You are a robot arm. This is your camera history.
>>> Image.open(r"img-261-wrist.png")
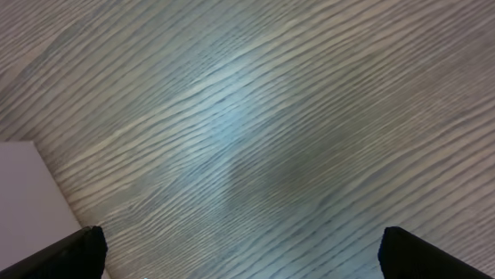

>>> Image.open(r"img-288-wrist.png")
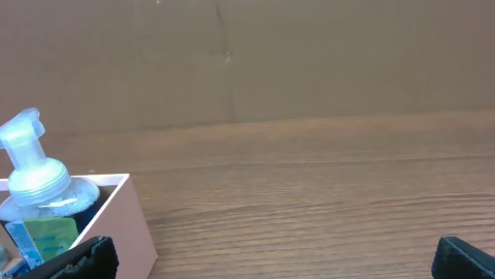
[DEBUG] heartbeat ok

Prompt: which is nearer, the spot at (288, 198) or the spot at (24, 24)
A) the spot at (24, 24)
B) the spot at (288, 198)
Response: B) the spot at (288, 198)

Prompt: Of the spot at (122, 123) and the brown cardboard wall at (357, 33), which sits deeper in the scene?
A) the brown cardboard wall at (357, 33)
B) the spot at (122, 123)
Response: B) the spot at (122, 123)

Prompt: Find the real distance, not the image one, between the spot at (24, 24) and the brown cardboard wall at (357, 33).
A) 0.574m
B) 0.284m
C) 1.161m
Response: A) 0.574m

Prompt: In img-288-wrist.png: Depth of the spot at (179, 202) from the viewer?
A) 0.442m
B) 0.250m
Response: A) 0.442m

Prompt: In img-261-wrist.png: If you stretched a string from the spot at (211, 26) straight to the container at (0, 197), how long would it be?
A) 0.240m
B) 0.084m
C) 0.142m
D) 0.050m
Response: A) 0.240m

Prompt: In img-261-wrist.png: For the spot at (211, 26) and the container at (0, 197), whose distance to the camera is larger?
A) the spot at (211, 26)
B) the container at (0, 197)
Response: A) the spot at (211, 26)

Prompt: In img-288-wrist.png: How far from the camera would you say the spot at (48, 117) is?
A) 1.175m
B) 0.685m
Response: B) 0.685m

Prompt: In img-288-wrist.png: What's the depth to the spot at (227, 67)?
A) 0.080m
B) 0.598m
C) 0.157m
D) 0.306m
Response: B) 0.598m

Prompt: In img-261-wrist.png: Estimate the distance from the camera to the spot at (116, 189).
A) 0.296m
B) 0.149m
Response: A) 0.296m

